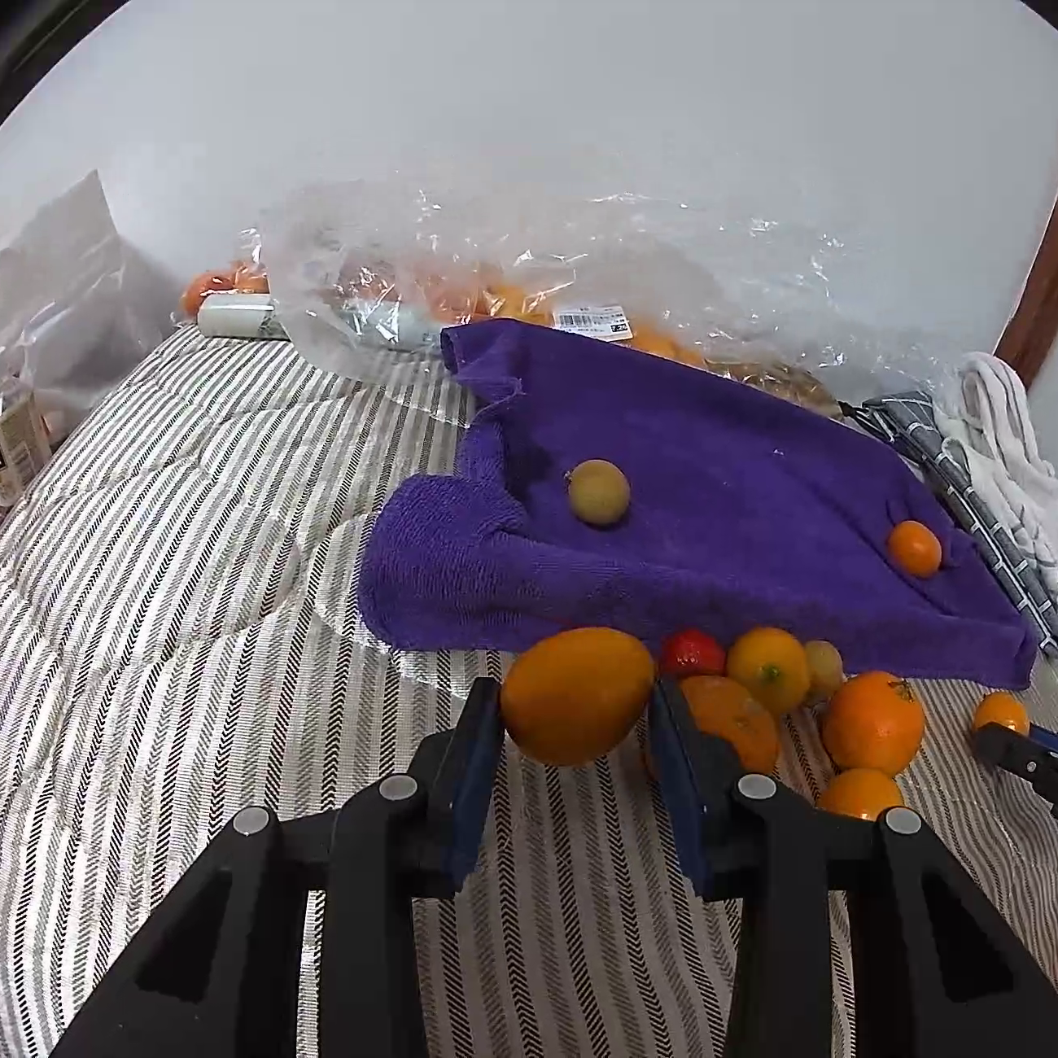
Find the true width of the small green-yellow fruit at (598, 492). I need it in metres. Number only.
0.026

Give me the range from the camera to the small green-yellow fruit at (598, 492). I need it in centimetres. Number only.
19.6

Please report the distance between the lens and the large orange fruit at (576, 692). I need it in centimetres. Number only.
10.8

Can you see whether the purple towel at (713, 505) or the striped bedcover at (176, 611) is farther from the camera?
purple towel

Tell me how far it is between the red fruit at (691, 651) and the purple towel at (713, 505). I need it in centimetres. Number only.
11.7

